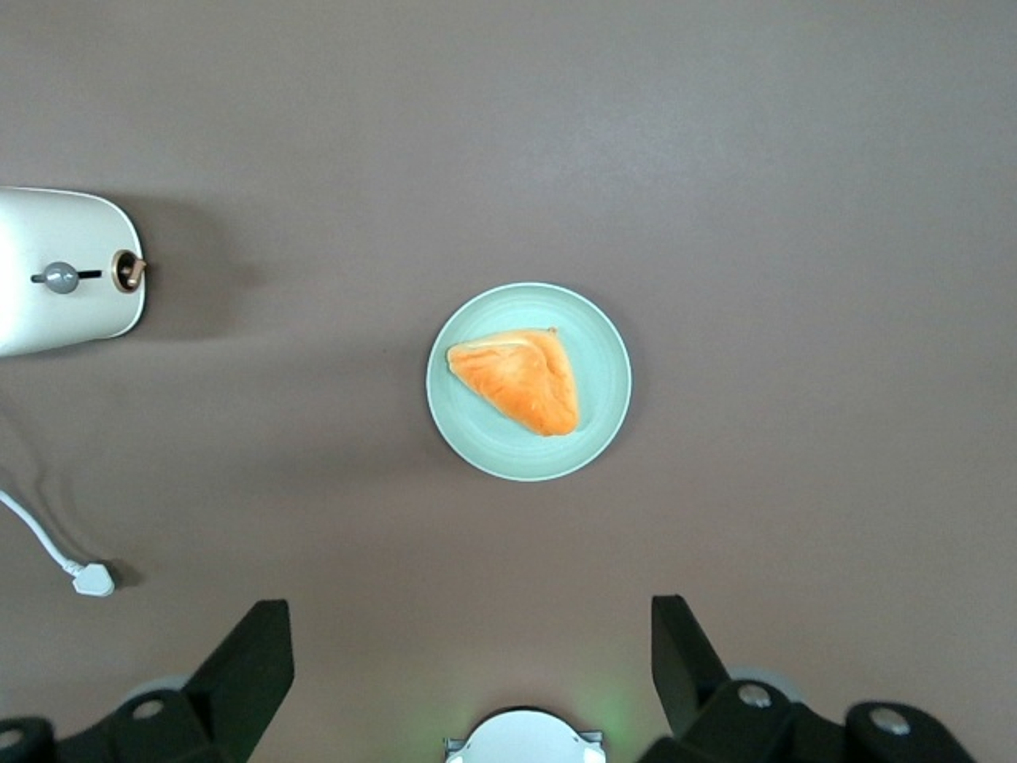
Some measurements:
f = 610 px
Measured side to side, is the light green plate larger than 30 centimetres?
no

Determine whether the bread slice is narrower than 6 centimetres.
no

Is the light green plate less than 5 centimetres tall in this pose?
yes

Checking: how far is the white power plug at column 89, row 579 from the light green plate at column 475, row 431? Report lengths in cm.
approximately 44.7 centimetres

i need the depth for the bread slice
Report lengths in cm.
approximately 57.1 centimetres

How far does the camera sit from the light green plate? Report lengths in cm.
approximately 61.7 centimetres

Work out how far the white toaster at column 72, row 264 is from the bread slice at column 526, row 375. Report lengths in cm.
approximately 39.0 centimetres

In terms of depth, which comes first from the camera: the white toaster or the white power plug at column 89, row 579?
the white toaster

